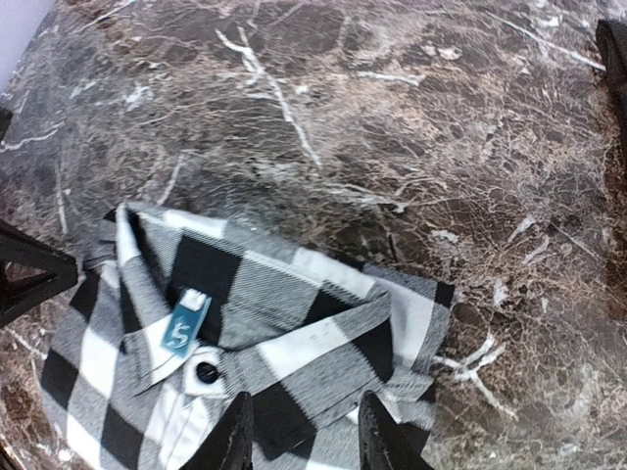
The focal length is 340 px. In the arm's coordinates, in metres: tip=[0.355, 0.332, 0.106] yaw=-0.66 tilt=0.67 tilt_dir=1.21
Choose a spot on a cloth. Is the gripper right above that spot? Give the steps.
Cloth: pixel (306, 332)
Going straight down, the gripper lands at: (333, 370)
Gap right in the picture ≈ -0.013 m
Gap up in the picture ≈ 0.018 m
Picture right, in the arm's axes = (cos(yaw), sin(yaw)) = (cos(-0.66), sin(-0.66)) = (0.790, -0.613)
Picture up, in the arm's axes = (-sin(yaw), cos(yaw)) = (0.613, 0.790)
Move = gap right · picture right + gap up · picture up = -0.013 · (0.790, -0.613) + 0.018 · (0.613, 0.790) = (0.001, 0.022) m
Goal = tip + move = (0.355, 0.332) + (0.001, 0.022) = (0.356, 0.354) m
Length of the move = √(0.001² + 0.022²) = 0.022 m
Lined up (within 0.02 m)? 0.022 ≥ 0.02, so no
